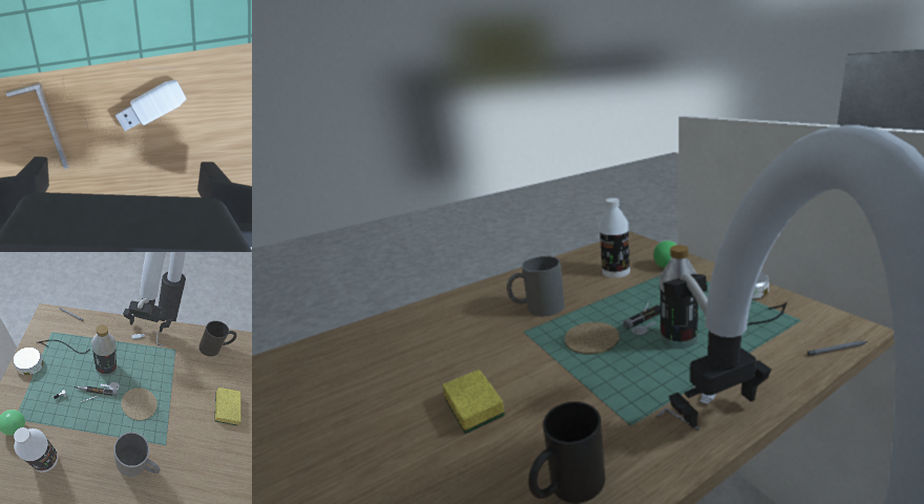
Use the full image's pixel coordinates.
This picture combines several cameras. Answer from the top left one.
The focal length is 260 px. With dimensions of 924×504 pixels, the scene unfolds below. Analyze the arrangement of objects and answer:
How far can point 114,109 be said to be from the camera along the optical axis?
0.16 metres

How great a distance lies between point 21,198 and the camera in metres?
0.13

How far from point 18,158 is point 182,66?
0.405 feet

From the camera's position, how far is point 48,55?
0.498ft

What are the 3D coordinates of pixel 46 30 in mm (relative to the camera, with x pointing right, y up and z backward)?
(-47, 56, -147)

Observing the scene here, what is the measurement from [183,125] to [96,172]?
0.219 ft

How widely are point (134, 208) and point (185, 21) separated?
10.7 cm

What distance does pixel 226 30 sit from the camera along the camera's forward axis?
0.14 metres

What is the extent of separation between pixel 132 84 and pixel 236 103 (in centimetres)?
6.5

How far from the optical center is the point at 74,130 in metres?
0.17

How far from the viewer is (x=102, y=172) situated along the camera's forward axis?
177 mm

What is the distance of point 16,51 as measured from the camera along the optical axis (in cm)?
15.1

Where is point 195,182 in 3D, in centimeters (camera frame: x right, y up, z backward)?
(4.7, -3.9, -17.8)

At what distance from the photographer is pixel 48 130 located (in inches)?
6.60
